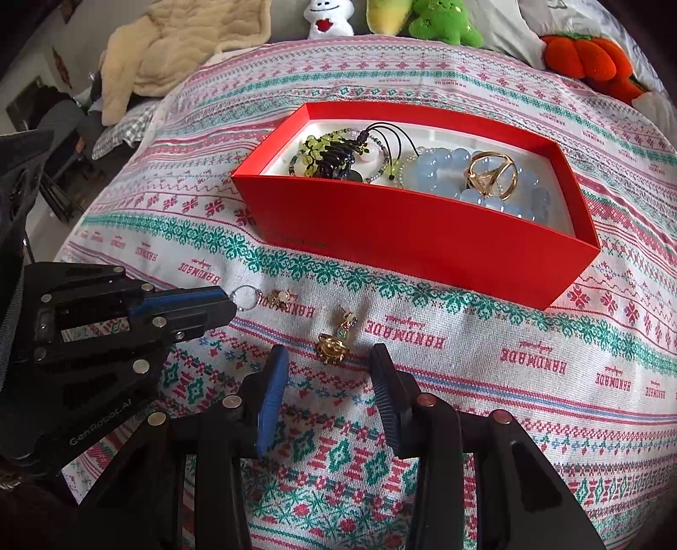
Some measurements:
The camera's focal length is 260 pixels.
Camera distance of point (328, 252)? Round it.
15 cm
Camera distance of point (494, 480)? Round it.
4 cm
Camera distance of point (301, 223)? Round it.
14 cm
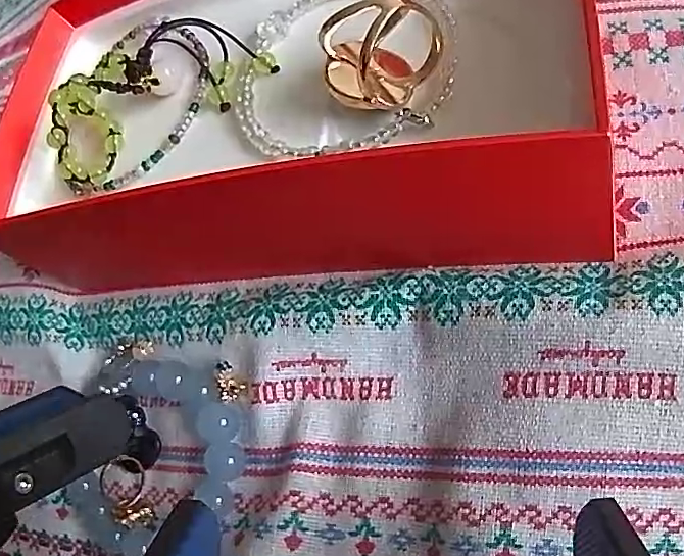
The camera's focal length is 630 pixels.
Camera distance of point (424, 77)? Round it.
14 cm
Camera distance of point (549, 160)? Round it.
11 cm
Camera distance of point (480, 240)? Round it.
14 cm
